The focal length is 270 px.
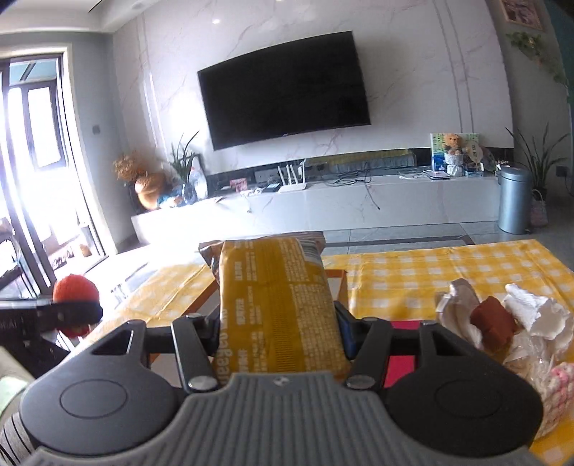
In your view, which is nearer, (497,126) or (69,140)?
(497,126)

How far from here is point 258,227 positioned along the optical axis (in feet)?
6.529

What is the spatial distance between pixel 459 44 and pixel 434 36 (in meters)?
0.191

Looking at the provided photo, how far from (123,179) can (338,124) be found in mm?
1944

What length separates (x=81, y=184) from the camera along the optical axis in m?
2.043

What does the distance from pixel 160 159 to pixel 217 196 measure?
0.740 meters

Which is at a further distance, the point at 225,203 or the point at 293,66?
the point at 225,203

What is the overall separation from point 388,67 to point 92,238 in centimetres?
314.4

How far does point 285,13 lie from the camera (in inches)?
56.84

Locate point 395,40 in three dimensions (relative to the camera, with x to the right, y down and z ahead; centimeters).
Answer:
(77.4, -138.8, 134.9)

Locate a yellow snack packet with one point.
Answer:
(276, 305)

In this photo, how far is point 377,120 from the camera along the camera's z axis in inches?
65.59

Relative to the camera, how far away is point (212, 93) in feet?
5.800

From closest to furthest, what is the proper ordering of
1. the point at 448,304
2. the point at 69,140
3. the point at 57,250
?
the point at 448,304 → the point at 69,140 → the point at 57,250

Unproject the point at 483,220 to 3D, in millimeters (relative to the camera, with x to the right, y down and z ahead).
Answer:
(1382, -145, 1491)

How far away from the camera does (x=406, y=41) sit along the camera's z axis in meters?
1.326

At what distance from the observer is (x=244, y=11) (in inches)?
58.68

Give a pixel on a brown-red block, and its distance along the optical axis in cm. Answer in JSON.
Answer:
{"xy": [493, 323], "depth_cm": 27.4}

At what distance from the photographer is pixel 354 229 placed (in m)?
1.785
